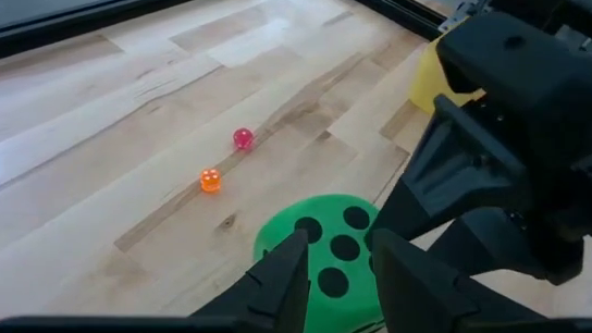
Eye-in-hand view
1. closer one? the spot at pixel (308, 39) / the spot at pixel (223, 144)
Closer: the spot at pixel (223, 144)
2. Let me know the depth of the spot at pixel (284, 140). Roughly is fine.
About 359 mm from the camera.
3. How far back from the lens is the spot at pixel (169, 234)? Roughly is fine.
267 mm or so.
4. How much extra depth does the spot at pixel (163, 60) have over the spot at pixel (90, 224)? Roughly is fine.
by 140 mm
